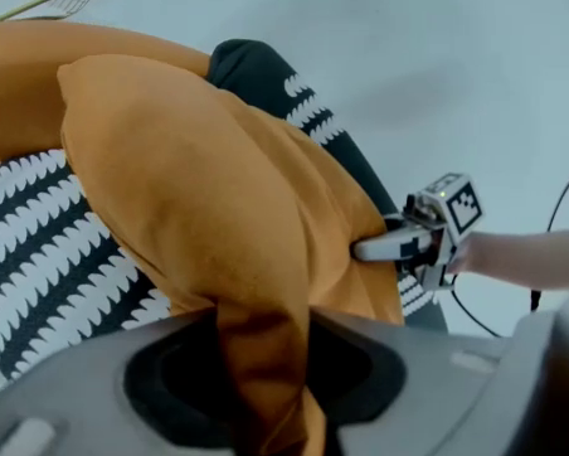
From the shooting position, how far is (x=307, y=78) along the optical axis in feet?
1.311

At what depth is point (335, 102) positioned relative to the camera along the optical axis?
1.385 ft

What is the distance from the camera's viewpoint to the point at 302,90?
38.2 cm

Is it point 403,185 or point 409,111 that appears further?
point 403,185

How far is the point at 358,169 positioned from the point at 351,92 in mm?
193

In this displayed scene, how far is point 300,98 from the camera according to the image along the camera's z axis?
0.386m

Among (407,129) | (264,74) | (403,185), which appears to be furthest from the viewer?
(403,185)

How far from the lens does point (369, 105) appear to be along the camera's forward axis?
409 mm

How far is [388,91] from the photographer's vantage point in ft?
1.244

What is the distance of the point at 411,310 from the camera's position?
59.8 cm

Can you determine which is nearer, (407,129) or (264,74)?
(264,74)

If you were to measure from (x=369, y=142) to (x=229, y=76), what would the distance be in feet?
1.258

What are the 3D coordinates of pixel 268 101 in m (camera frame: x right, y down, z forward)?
(-0.028, -0.288, 0.379)

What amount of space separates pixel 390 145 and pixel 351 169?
132 millimetres

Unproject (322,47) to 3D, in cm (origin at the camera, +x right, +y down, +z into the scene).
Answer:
(11.0, -42.8, 34.7)

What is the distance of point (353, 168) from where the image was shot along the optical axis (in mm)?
454

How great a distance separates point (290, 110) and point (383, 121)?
0.786 ft

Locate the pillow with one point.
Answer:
[198,183]
